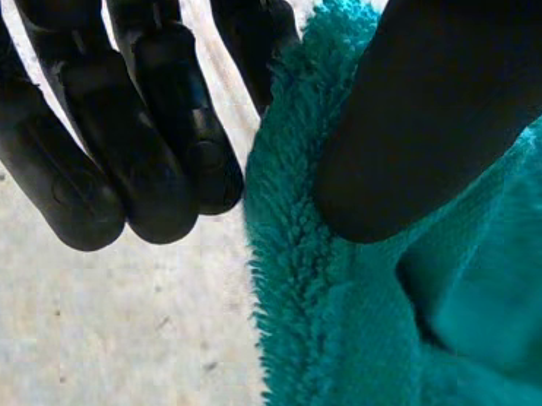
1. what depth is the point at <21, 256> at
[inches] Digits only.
20.5
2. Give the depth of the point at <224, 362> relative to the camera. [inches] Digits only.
19.7
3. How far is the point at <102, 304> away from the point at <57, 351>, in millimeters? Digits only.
57
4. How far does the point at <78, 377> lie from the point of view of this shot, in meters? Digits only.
0.475
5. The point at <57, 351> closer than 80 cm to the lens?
Yes
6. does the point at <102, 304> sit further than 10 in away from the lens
Yes
